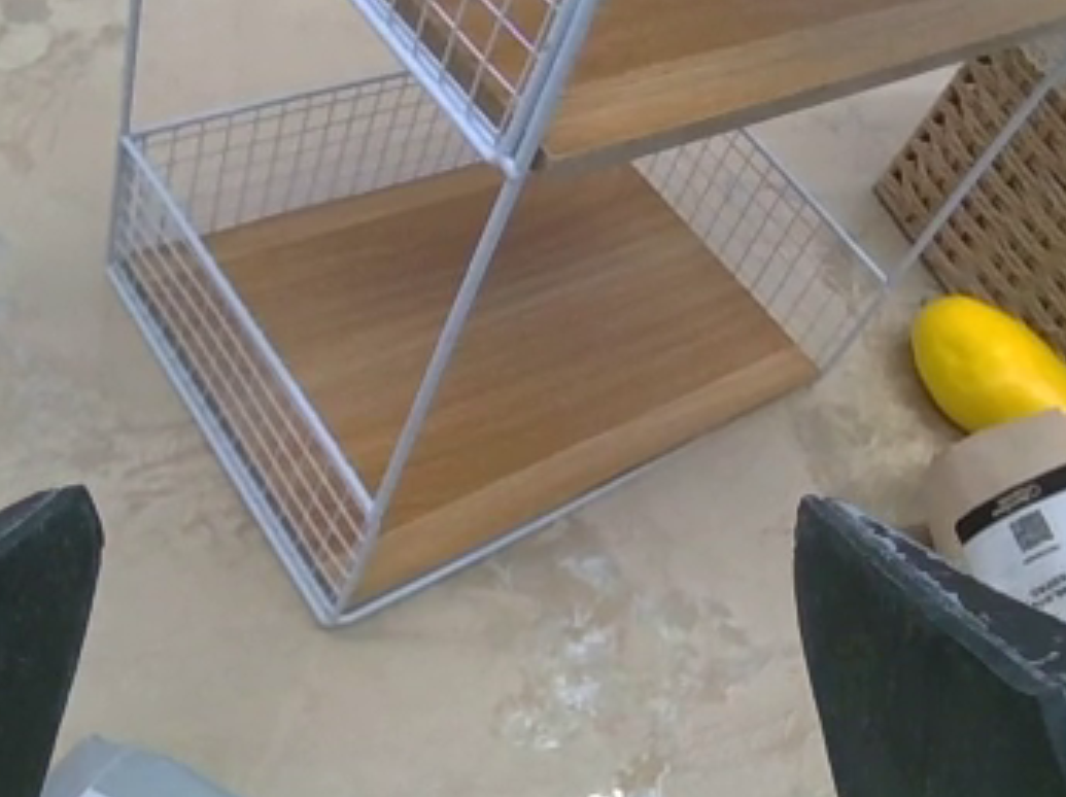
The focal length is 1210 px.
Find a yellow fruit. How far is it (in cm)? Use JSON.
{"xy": [987, 366], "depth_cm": 60.6}
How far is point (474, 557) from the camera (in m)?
0.492
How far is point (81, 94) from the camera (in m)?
0.598
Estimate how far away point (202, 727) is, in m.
0.419
